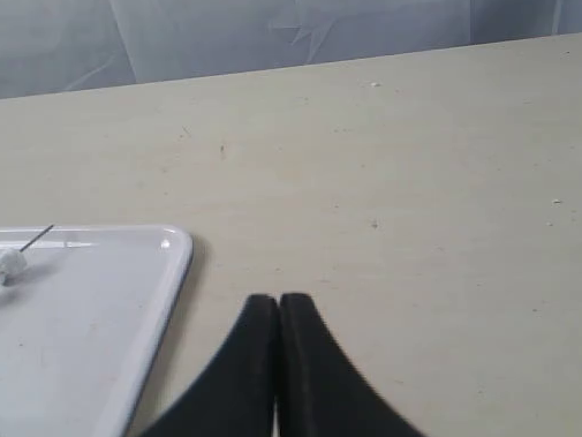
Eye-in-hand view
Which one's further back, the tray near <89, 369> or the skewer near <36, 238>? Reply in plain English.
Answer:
My answer is the skewer.
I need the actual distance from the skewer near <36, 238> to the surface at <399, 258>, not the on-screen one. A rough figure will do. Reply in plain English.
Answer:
Estimated: 275 mm.
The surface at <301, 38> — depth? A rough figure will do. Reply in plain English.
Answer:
I'd say 778 mm.
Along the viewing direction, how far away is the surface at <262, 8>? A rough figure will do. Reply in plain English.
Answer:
Approximately 753 mm.
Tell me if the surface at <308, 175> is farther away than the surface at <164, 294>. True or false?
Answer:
True.
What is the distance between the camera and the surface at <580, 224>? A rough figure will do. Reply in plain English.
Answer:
Around 396 mm.
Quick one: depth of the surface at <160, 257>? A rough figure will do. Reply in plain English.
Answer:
Approximately 412 mm.
